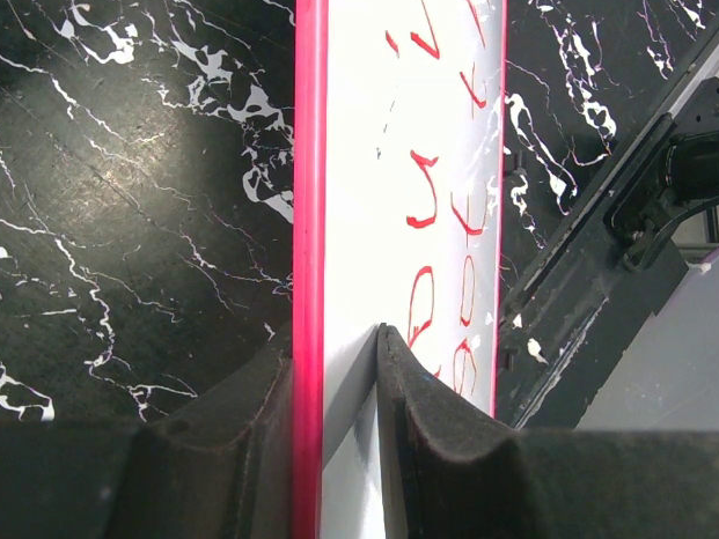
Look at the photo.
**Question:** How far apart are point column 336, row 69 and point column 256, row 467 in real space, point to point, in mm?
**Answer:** Approx. 86 mm

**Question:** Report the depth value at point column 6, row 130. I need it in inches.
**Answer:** Approx. 10.4 in

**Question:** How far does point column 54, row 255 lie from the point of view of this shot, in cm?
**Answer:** Approx. 27.8 cm

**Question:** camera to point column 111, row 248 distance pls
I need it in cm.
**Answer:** Approx. 28.9 cm

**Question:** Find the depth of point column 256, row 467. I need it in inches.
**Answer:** Approx. 2.7 in

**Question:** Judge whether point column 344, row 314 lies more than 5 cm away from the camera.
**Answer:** Yes

